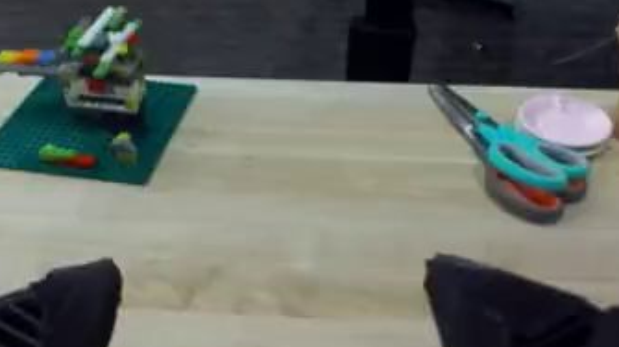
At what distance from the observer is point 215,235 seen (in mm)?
517

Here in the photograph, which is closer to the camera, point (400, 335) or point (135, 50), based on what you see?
point (400, 335)

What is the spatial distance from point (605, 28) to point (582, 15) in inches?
4.80

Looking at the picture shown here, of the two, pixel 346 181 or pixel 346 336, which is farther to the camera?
pixel 346 181

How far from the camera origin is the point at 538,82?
94.39 inches

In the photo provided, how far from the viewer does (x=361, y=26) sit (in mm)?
1528

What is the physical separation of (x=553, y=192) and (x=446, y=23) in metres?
2.305

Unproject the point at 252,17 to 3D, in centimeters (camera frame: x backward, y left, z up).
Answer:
(-280.6, 23.7, 63.5)

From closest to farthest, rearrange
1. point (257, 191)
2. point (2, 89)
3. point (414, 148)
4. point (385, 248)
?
point (385, 248)
point (257, 191)
point (414, 148)
point (2, 89)

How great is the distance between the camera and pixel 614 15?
2827 millimetres

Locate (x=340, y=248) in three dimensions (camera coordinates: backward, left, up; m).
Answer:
(-0.508, -0.023, -0.057)

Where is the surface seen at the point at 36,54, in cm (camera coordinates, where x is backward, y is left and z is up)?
(-58.3, 23.8, 10.4)

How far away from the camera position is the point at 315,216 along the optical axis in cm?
53.6

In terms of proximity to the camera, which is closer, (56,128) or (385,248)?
(385,248)

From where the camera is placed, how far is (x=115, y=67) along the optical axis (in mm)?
547

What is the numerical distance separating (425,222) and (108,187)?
0.860 feet

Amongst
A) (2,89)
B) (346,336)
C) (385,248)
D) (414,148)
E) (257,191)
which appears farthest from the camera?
(2,89)

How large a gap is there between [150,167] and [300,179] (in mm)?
130

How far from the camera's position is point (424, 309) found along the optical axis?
464 millimetres

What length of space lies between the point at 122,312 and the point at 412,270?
20.9 cm

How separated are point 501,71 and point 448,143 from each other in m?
1.935

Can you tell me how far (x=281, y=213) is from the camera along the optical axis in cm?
53.9

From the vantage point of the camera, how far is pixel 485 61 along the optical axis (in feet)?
8.217
